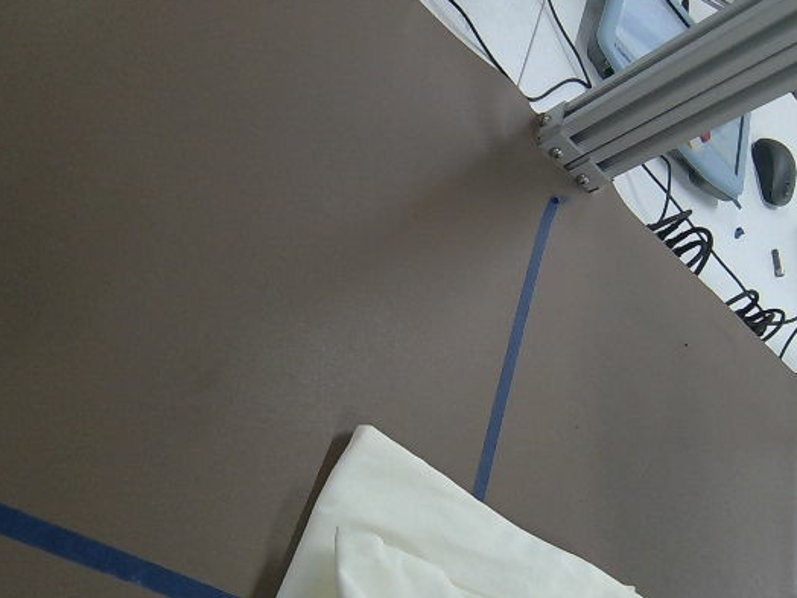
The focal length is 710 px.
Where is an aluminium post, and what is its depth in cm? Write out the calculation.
Position in the image: (676, 72)
Opposite edges: (708, 19), (752, 109)
Size in pixels = sqrt((752 - 708)^2 + (109 - 19)^2) = 100 px
True size: about 6.4 cm
Distance from the camera = focal length * true size / size in pixels = 710 * 6.4 / 100 = 45.4 cm
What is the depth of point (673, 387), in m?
0.59
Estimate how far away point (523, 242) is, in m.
0.50
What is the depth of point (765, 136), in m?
1.13
